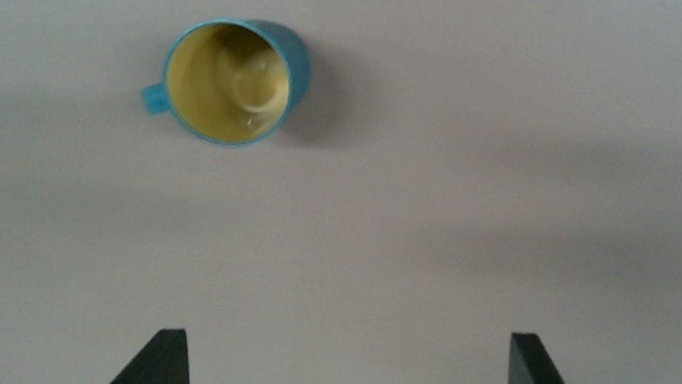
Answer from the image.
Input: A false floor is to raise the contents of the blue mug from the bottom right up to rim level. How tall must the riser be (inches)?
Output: 3.6
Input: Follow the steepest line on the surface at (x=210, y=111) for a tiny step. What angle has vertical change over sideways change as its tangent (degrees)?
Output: 89
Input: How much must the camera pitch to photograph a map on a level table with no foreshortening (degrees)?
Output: 20
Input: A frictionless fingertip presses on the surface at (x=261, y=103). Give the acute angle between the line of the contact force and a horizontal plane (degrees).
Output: 85
